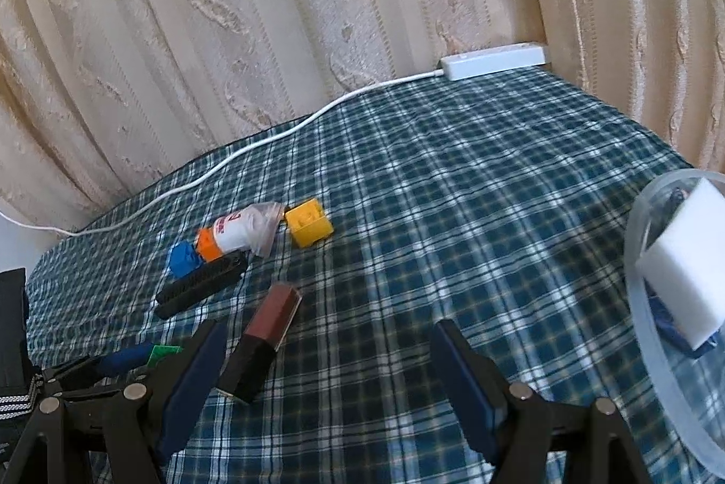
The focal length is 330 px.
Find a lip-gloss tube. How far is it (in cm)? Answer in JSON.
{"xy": [264, 346], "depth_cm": 20.2}
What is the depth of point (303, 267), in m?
0.257
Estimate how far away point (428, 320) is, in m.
0.188
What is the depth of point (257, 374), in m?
0.195
